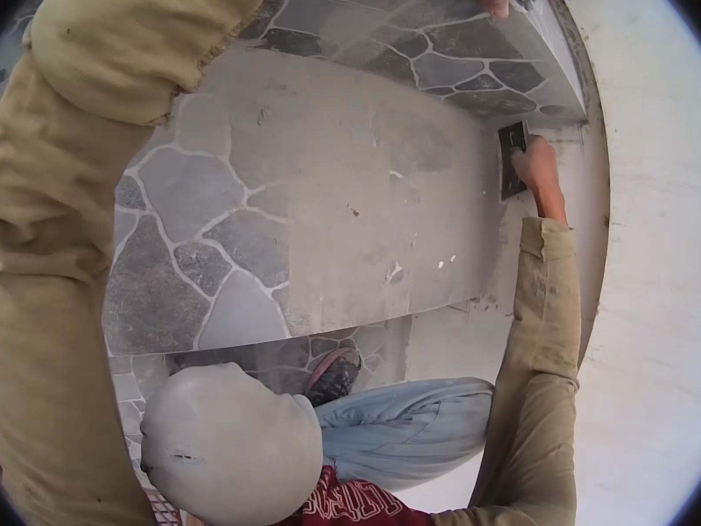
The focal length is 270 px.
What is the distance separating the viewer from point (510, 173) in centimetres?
41.0

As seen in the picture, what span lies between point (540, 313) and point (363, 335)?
1.480 ft

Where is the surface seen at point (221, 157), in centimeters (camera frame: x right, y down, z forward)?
(-12.8, -10.5, 23.3)

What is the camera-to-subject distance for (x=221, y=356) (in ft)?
1.542

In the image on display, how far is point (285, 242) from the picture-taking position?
0.286 metres

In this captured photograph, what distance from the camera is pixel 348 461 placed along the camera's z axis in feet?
1.086

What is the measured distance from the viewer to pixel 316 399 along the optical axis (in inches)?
21.14

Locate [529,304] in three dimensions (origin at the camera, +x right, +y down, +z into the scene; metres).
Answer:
(0.245, 0.056, 0.309)

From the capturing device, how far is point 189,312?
239mm

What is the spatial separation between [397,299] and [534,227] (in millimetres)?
224

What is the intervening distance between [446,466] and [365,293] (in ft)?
0.994

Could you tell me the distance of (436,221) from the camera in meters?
0.405

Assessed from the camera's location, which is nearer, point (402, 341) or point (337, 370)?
point (337, 370)

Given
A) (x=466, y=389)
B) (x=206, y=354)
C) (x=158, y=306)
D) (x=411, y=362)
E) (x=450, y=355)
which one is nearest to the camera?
(x=158, y=306)

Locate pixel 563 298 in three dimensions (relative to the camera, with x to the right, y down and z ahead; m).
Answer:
(0.278, 0.046, 0.270)

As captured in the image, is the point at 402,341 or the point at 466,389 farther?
the point at 402,341

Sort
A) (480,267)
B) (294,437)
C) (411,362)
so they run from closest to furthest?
(294,437) → (480,267) → (411,362)

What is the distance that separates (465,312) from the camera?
549mm

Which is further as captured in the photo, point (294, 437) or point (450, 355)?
point (450, 355)

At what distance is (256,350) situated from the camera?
51.4 cm

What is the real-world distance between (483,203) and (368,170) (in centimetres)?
27.9

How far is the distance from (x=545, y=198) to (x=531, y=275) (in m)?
0.109

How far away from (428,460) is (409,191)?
15.74 inches
